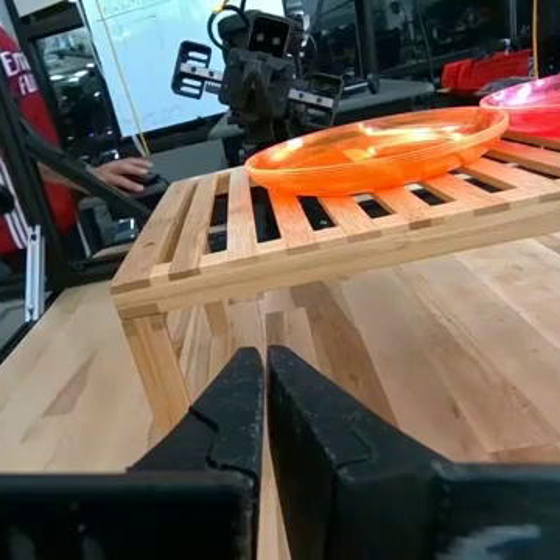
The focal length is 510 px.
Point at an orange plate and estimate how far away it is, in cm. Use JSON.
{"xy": [377, 140], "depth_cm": 36.6}
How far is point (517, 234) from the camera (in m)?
0.217
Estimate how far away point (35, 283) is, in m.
0.740
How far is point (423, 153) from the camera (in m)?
0.257
